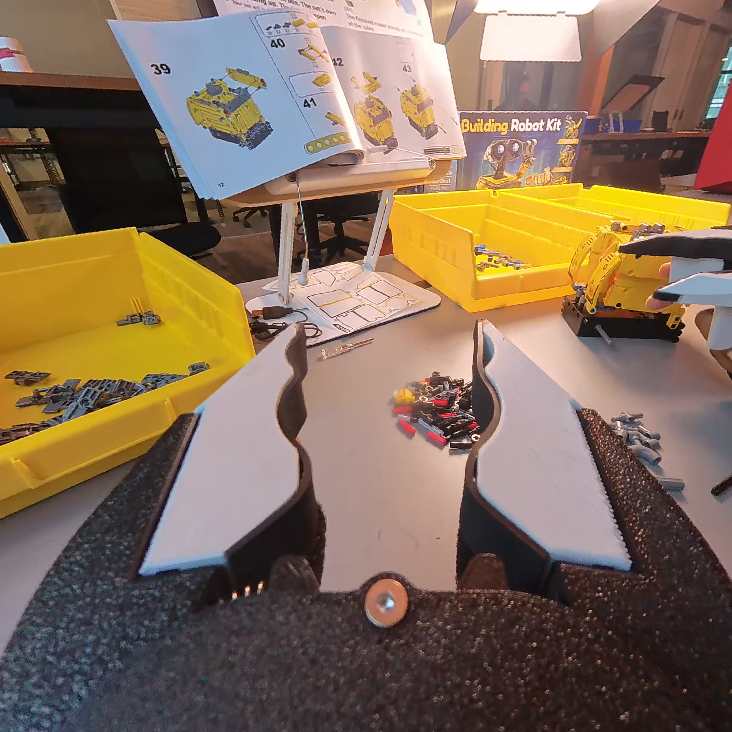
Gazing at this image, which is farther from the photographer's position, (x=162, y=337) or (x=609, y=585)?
(x=162, y=337)

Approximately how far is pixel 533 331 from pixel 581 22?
0.63 meters

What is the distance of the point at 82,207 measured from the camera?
188.7 cm

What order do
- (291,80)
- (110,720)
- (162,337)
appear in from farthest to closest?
(162,337) → (291,80) → (110,720)

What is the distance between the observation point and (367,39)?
0.39 meters

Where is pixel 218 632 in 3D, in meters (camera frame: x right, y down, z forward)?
(-0.019, 0.035, 0.051)

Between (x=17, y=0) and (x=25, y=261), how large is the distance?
3605 millimetres

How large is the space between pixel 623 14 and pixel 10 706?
2.857ft

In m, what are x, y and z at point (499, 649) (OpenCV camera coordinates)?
(0.017, 0.036, 0.046)

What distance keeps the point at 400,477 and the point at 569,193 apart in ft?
2.40

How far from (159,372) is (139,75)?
0.24 meters

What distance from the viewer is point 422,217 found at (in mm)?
512

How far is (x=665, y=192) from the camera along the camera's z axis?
3.099 ft

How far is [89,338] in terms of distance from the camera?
445 millimetres

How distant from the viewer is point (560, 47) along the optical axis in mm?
624

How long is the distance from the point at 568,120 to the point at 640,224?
0.43m

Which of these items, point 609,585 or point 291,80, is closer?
point 609,585

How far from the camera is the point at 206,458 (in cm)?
8.2

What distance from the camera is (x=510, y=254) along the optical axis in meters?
0.64

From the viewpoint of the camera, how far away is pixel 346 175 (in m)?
0.37

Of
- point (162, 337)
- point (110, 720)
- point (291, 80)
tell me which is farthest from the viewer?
point (162, 337)

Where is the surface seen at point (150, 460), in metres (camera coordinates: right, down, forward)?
(-0.044, 0.020, 0.083)
